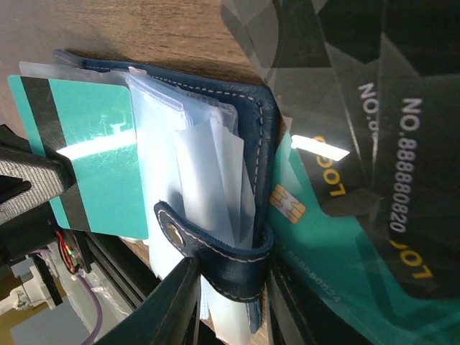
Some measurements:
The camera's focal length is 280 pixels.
Prompt: What's the sideways correction so the jaws line up with the black VIP card @ [283, 29]?
Response: 1.1 cm right

Prompt: Camera distance of the teal credit card @ [80, 120]?
Response: 12.2 cm

Prompt: Before grasping the teal credit card @ [80, 120], does the gripper need to go left? (yes/no)
Response: Yes

